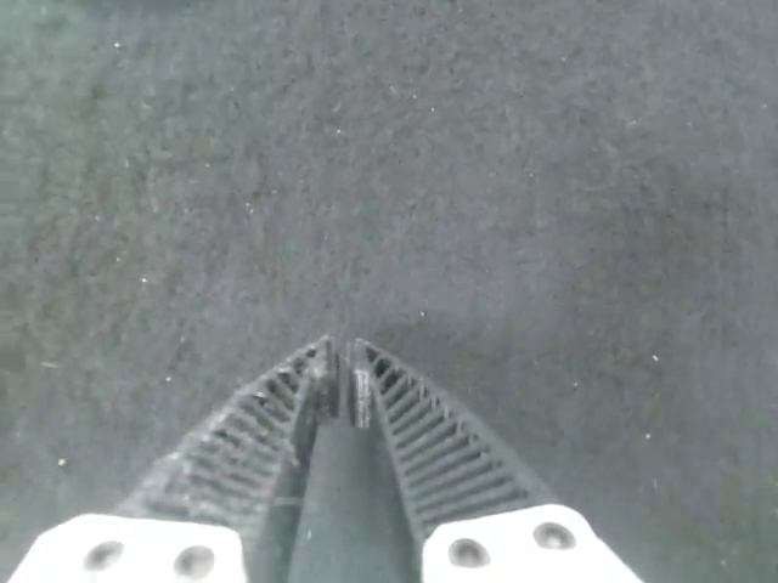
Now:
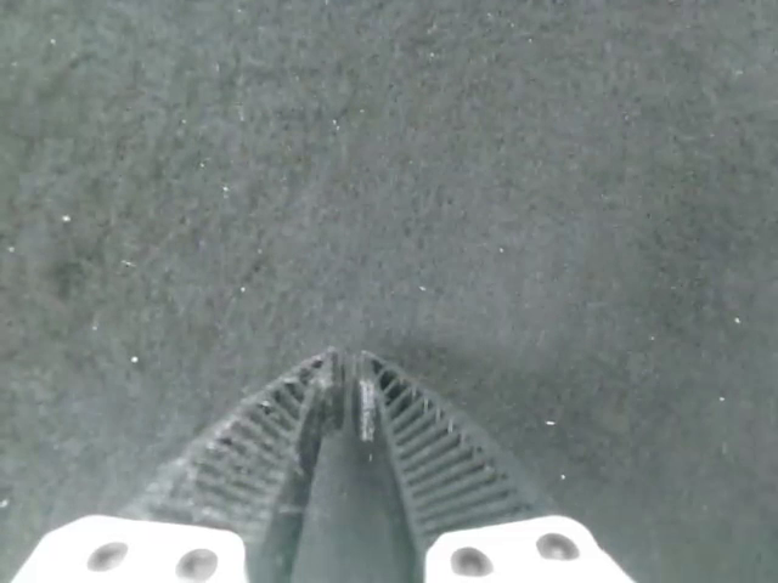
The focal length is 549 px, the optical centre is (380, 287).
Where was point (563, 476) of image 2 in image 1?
hidden
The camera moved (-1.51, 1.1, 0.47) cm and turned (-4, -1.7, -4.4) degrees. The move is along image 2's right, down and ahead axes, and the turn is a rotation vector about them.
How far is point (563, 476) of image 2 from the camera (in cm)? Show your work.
In image 1: hidden, so can't triangulate
Depth ≈ 14.5 cm
